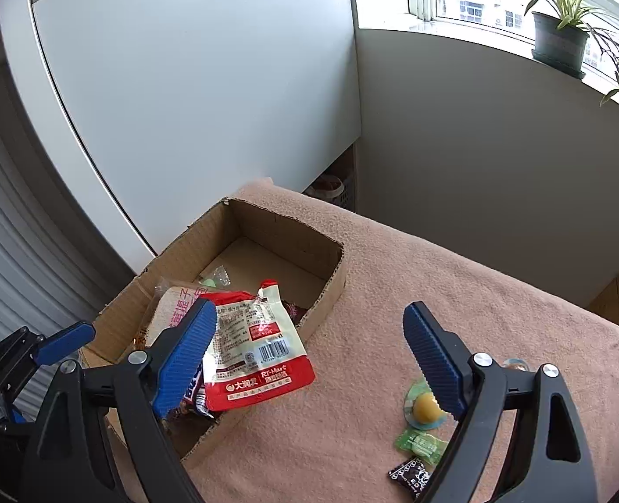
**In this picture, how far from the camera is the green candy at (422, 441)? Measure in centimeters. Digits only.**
16.8

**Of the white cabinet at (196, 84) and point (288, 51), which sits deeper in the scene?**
point (288, 51)

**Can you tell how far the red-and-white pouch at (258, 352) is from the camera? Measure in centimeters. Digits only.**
17.5

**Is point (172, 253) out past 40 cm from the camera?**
No

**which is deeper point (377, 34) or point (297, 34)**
point (377, 34)

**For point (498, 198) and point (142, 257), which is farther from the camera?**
point (498, 198)

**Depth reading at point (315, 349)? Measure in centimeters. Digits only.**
24.1

